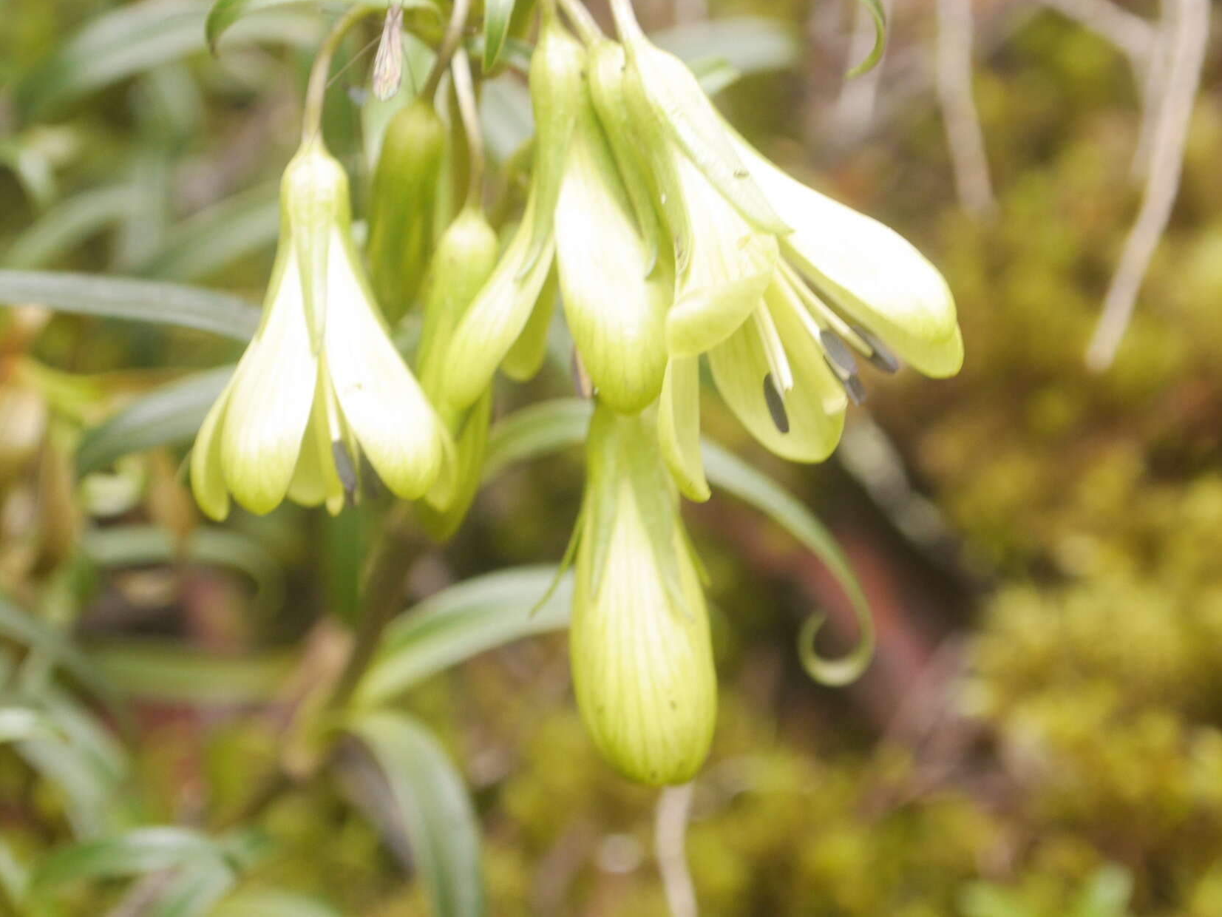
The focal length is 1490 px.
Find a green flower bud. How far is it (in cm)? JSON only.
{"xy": [531, 235], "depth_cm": 10.8}
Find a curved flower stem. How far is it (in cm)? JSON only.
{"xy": [469, 126], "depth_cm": 11.6}
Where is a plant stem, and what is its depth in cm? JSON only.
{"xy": [378, 600], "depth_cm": 14.4}
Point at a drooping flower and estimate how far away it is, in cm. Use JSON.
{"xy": [762, 271], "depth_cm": 9.6}
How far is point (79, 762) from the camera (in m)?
0.173
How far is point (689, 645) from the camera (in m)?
0.105
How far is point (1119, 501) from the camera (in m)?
0.199
